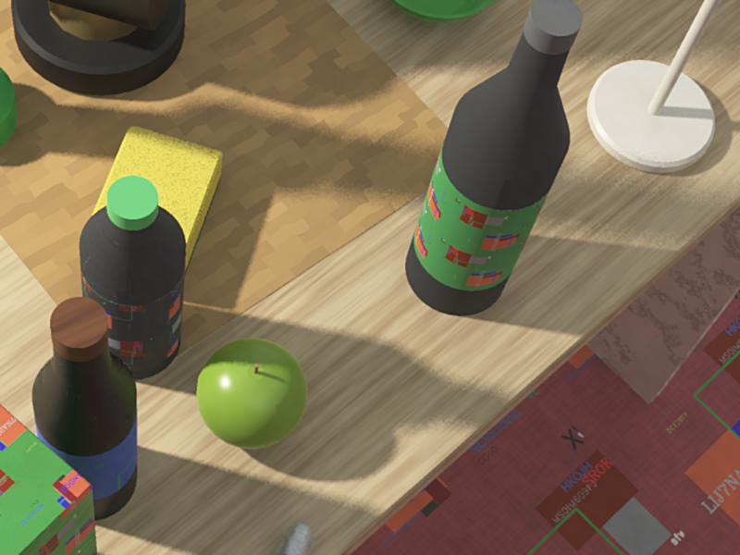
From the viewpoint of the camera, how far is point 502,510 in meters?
1.769

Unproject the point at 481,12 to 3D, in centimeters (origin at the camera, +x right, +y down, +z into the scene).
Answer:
(9.1, -21.7, 120.5)

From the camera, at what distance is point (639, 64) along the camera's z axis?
3.885 feet

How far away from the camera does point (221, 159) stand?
3.492ft

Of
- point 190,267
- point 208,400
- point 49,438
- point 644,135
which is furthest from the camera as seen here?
point 644,135

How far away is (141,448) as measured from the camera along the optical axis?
0.987 m

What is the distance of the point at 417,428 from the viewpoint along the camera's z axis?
1022 mm

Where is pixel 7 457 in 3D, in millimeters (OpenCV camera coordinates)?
(-186, 92, 755)

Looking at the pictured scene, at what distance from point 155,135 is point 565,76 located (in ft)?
1.120

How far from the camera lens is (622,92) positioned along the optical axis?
1.168 metres

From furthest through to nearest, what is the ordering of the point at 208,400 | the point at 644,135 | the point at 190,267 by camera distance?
the point at 644,135 → the point at 190,267 → the point at 208,400

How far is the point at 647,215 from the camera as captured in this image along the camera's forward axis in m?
1.133

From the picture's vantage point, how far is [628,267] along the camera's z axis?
110.8 cm

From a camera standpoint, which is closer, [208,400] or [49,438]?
[49,438]

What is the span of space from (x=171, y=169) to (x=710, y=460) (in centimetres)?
101.9

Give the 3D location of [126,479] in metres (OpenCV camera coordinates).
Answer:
(-0.154, 0.127, 0.927)

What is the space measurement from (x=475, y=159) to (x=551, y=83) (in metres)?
0.074

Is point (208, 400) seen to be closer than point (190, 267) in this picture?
Yes

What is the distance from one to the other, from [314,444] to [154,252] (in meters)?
0.198

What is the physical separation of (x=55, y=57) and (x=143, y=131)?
0.303 feet

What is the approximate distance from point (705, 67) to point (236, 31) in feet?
1.263

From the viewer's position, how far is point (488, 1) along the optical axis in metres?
1.167

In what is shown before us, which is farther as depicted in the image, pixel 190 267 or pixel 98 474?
pixel 190 267
